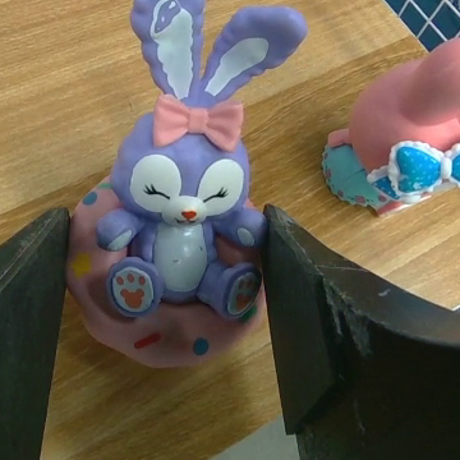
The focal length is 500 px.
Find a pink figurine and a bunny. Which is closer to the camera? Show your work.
Pink figurine: at (426, 133), depth: about 12.9 cm
Bunny: at (178, 178), depth: about 10.8 cm
Comparison: 10.8 < 12.9
Answer: bunny
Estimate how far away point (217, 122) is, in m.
0.11
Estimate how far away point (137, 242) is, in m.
0.12
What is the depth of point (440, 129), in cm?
12.8
